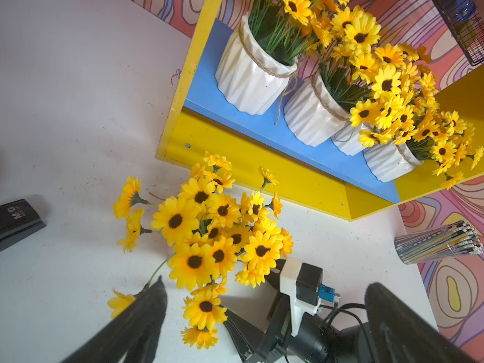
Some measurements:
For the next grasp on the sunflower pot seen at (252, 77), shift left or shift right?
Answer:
left
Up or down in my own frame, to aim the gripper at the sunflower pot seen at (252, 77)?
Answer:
up
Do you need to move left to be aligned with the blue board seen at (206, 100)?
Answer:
yes
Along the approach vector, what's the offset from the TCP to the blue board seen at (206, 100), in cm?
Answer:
20.5 centimetres
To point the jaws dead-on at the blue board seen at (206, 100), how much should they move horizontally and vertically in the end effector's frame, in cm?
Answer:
left by 7.3 centimetres; up by 5.5 centimetres
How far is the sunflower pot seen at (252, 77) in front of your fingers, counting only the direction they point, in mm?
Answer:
203 millimetres
